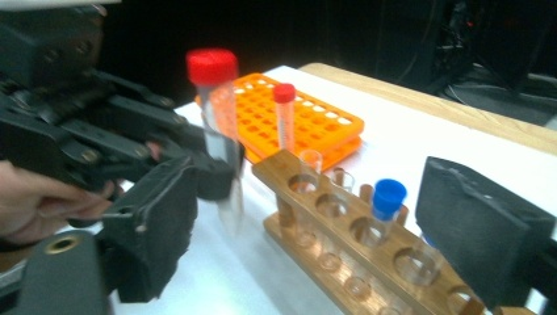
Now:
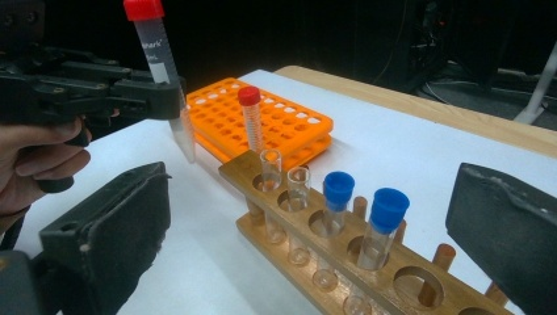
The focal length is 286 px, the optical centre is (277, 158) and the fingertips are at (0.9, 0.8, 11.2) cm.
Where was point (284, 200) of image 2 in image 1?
[321, 203]
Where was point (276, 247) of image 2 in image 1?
[304, 249]
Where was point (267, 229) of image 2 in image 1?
[296, 230]
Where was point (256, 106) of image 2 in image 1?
[290, 105]
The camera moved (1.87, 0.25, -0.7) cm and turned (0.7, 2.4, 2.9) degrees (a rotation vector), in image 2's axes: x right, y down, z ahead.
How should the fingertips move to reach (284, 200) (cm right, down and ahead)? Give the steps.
In image 1: (321, 203)
Lens distortion: small
With the camera's turn undone = (321, 203) rotated by (-0.7, -2.4, -2.9) degrees = (311, 204)
Parallax in x = 311 − 284 = 27 px
Pixels from centre = 311 − 277 = 34 px
Depth = (focal length × move right − pixels from centre × move ahead) / parallax = (286 × 1.87 − 34 × (-0.7)) / 27 = (534.82 − (-23.8)) / 27 = 558.62 / 27 = 20.7 cm
Right of the camera = (x − centre x) × depth / focal length = (284 − 277) × 20.7 / 286 = 0.5 cm
Down from the camera = (y − centre y) × depth / focal length = (200 − 158) × 20.7 / 286 = 3.0 cm
From the fingertips = (right, down, depth) − fingertips = (0.5, 3.0, 20.7) − (0.9, 0.8, 11.2) = (-0.4, 2.2, 9.5) cm
Would closing now pinch that exact spot? no
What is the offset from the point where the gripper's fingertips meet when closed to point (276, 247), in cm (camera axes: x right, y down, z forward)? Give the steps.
In image 1: (304, 249)
Lens distortion: small
With the camera's turn undone = (304, 249) rotated by (-0.7, -2.4, -2.9) degrees = (297, 251)
Parallax in x = 297 − 276 = 21 px
Pixels from centre = 297 − 277 = 20 px
Depth = (focal length × move right − pixels from centre × move ahead) / parallax = (286 × 1.87 − 20 × (-0.7)) / 21 = (534.82 − (-14)) / 21 = 548.82 / 21 = 26.1 cm
Right of the camera = (x − centre x) × depth / focal length = (276 − 277) × 26.1 / 286 = -0.1 cm
Down from the camera = (y − centre y) × depth / focal length = (247 − 158) × 26.1 / 286 = 8.1 cm
From the fingertips = (right, down, depth) − fingertips = (-0.1, 8.1, 26.1) − (0.9, 0.8, 11.2) = (-1.0, 7.3, 14.9) cm
Would closing now pinch that exact spot? no
